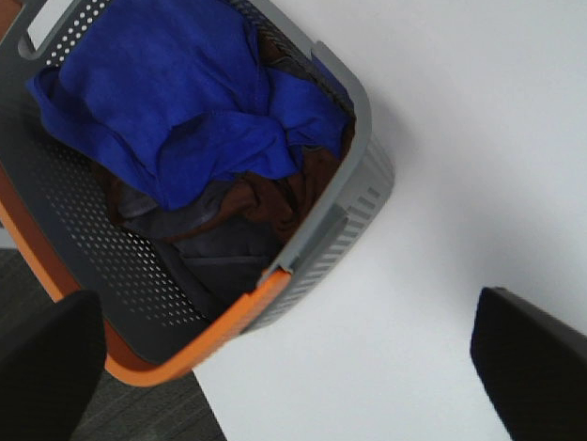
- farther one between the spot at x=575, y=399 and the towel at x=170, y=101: towel at x=170, y=101
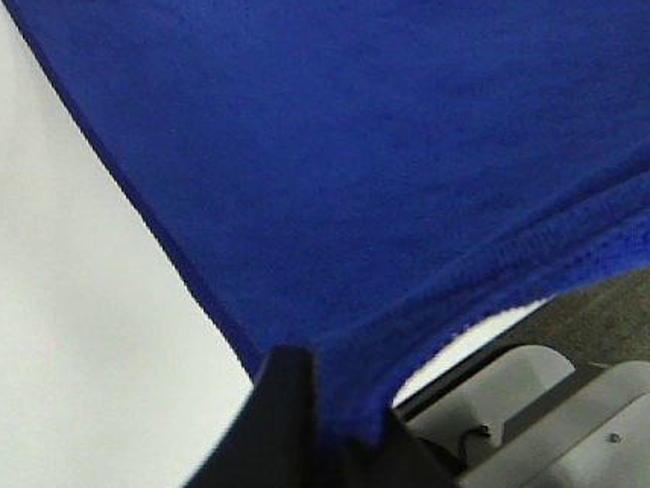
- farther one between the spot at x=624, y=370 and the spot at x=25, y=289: spot at x=624, y=370
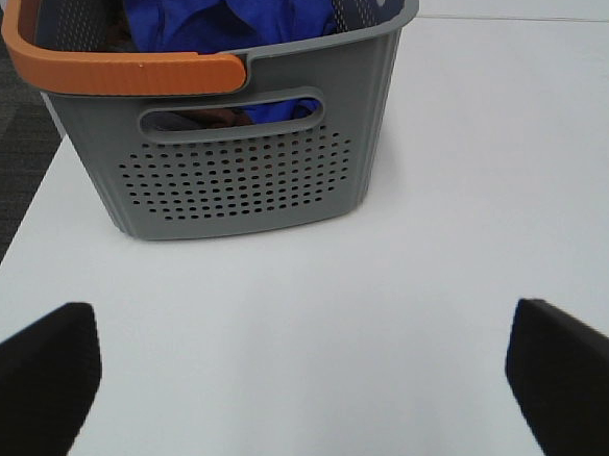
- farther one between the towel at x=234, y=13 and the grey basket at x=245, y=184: towel
